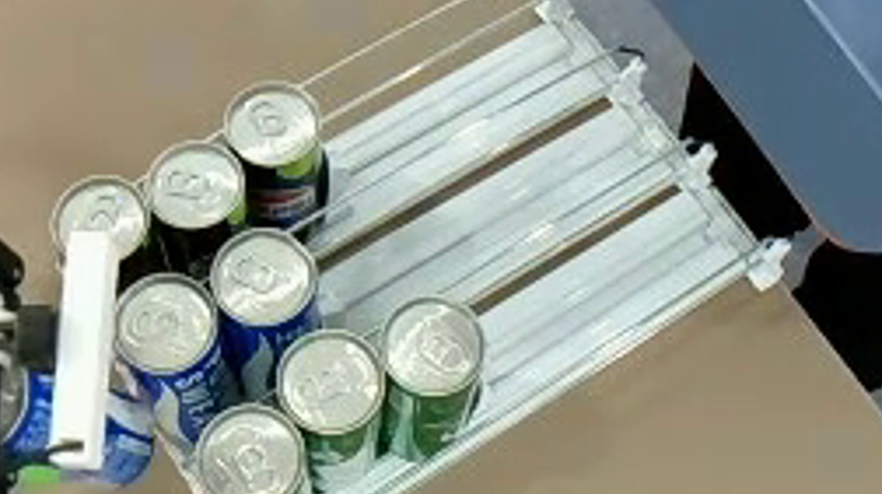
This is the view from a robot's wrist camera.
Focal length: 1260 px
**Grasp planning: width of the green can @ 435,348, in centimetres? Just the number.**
4.3

